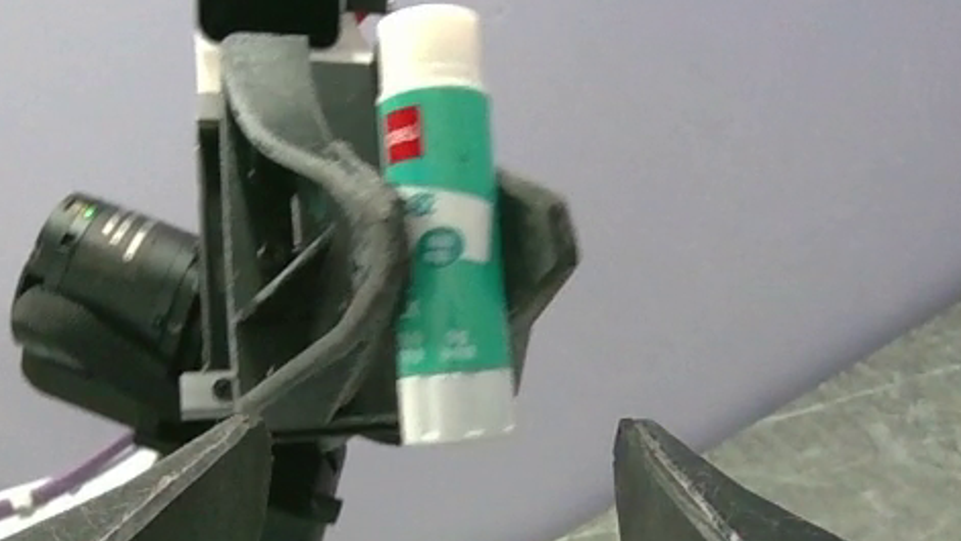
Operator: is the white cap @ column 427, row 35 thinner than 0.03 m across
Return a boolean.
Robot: True
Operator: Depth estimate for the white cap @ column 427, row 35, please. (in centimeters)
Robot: 14.8 cm.
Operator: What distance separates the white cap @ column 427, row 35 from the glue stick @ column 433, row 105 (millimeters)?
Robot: 12 mm.
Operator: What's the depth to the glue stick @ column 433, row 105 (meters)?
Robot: 0.146 m.
